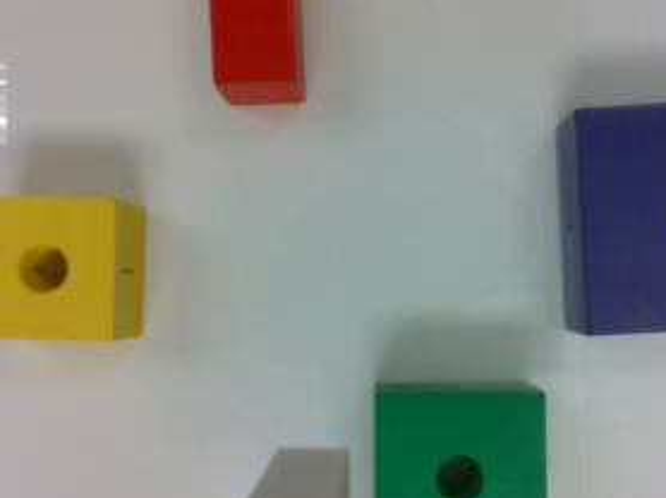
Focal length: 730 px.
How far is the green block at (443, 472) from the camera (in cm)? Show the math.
Actual span ~ 5.6 cm
Opposite edges: (377, 472), (545, 472)
Span in pixels = 545 - 377 = 168 px
Distance from the camera = focal length * actual span / span in pixels = 730 * 5.6 / 168 = 24.3 cm
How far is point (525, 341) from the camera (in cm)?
27.6
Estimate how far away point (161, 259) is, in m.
0.28
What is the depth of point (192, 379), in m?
0.28
